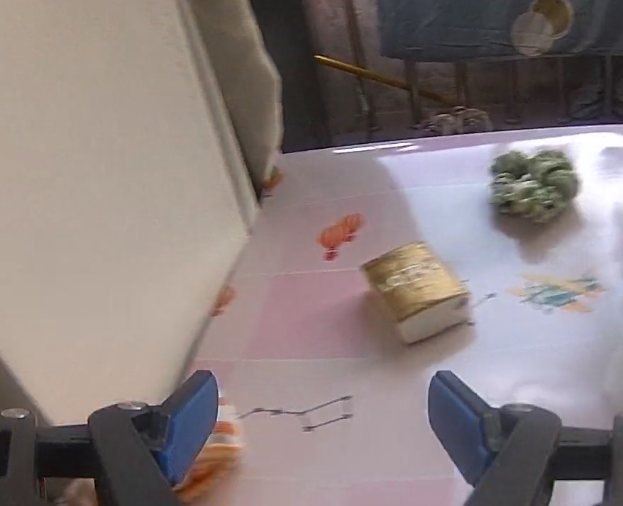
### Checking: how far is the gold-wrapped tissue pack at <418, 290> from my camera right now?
It's roughly 36.8 cm from the lens.

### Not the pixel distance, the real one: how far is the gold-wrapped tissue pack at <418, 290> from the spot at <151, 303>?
About 19.1 cm.

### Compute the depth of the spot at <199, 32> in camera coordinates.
The spot at <199, 32> sits about 46.8 cm away.

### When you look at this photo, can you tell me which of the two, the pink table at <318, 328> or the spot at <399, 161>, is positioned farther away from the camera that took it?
The spot at <399, 161> is the more distant one.

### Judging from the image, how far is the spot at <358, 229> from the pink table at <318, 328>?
Around 12.4 cm.

